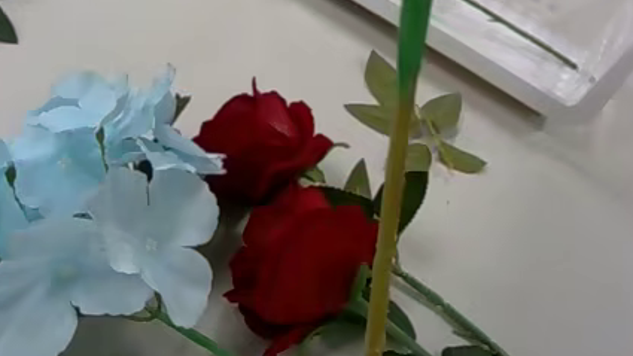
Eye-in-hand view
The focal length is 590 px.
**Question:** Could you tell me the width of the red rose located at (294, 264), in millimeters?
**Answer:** Around 78 mm across.

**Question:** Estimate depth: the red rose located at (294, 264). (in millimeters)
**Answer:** Roughly 274 mm.

